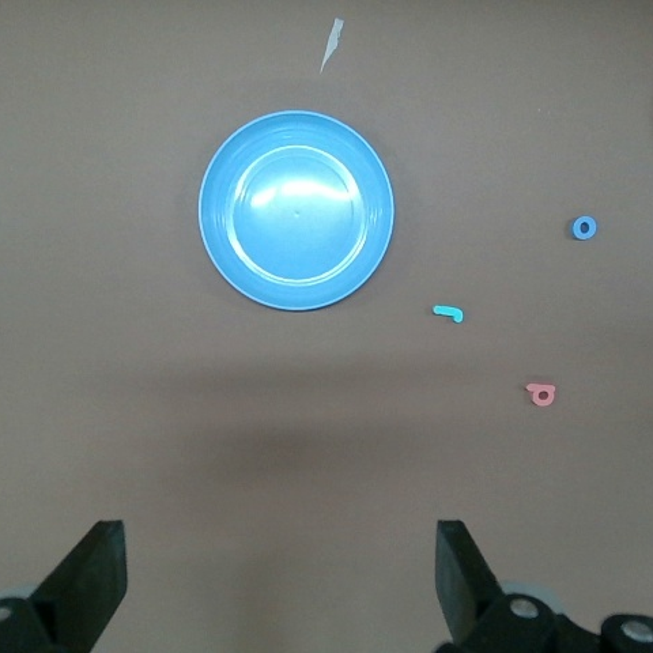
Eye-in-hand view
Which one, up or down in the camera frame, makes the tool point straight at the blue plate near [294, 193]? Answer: up
